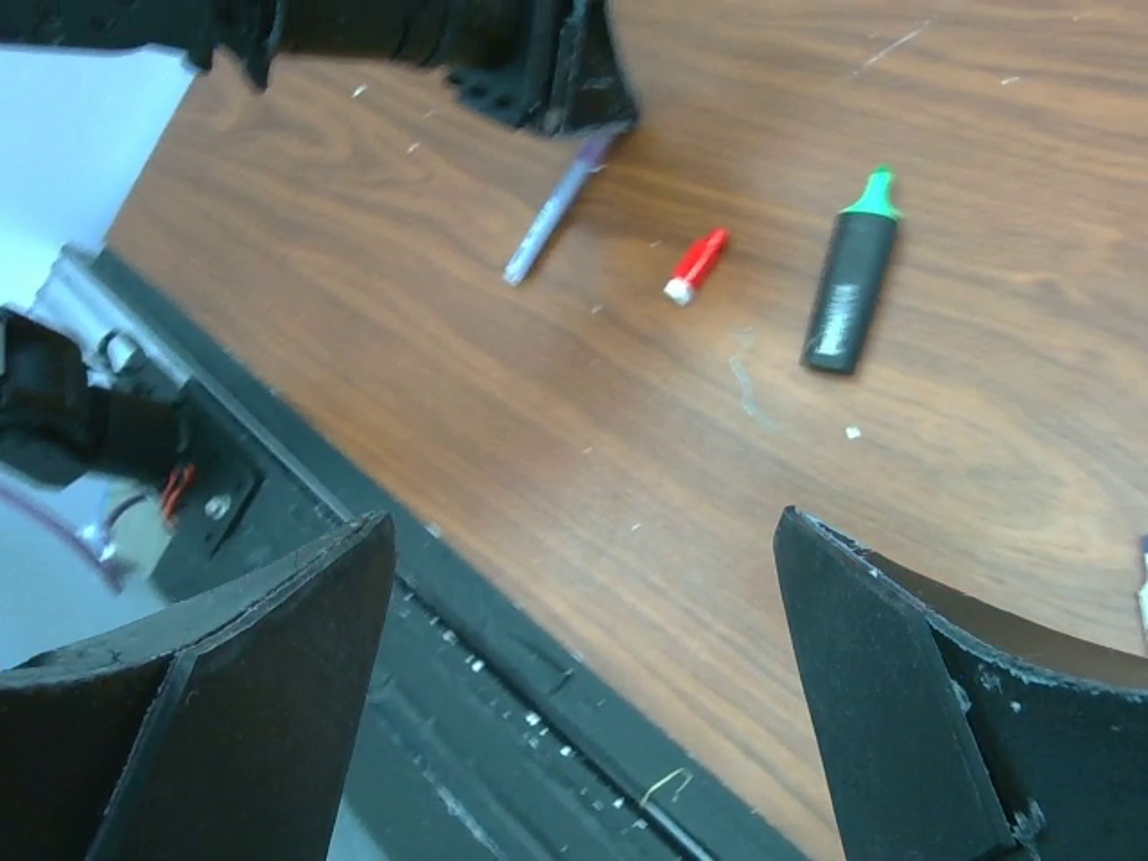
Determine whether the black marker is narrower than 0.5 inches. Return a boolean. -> false
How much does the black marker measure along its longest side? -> 3.9 inches
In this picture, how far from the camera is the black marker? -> 12.3 inches
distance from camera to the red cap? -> 13.9 inches
